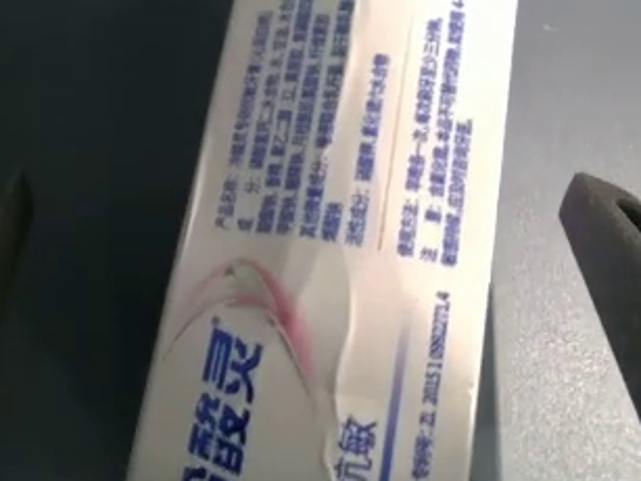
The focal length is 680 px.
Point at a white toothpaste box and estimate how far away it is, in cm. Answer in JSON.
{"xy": [299, 473], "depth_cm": 8.2}
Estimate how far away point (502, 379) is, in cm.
13.6
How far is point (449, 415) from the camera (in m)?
0.085
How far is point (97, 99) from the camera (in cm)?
16.2
